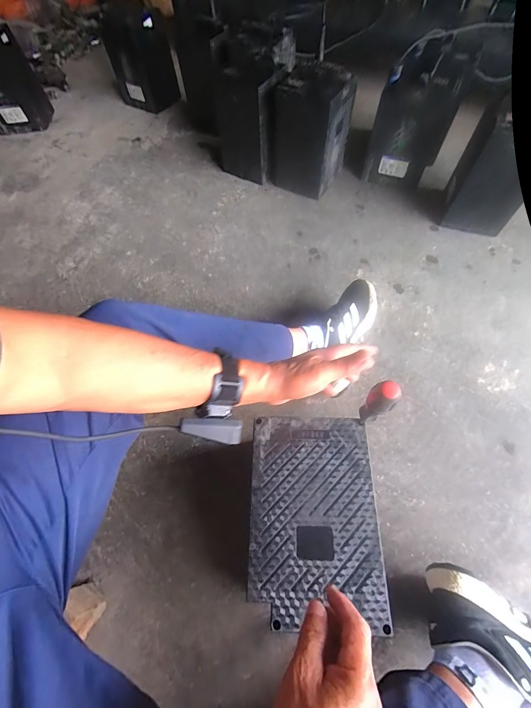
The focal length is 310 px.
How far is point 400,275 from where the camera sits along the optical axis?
804 millimetres

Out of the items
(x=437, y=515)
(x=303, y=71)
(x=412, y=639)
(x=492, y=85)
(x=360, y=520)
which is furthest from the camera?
(x=492, y=85)

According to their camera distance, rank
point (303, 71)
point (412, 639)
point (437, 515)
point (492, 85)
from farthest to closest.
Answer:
point (492, 85), point (303, 71), point (437, 515), point (412, 639)

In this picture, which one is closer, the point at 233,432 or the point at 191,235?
the point at 233,432

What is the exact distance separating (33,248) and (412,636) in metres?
1.262

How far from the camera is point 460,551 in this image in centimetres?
52.3

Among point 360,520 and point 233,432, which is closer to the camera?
point 233,432

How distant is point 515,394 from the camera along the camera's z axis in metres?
0.646

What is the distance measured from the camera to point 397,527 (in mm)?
543

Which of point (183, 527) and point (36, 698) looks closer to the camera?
point (36, 698)

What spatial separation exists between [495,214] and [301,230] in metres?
0.498

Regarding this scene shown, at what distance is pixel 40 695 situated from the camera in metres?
0.277

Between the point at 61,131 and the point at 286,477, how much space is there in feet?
4.833

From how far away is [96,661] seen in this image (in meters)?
0.314

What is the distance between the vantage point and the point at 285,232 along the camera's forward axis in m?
0.886

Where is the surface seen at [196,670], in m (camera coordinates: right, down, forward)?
(-0.106, 0.484, 0.468)

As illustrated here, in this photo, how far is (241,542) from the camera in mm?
540

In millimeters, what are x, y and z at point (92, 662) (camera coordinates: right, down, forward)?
(-176, 312, 311)

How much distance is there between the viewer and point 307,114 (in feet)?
2.700

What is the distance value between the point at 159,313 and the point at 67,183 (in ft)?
3.105

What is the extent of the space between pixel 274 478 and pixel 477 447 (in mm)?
430

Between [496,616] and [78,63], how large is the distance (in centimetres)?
244.7

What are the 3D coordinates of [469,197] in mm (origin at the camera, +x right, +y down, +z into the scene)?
(525, -403, 788)
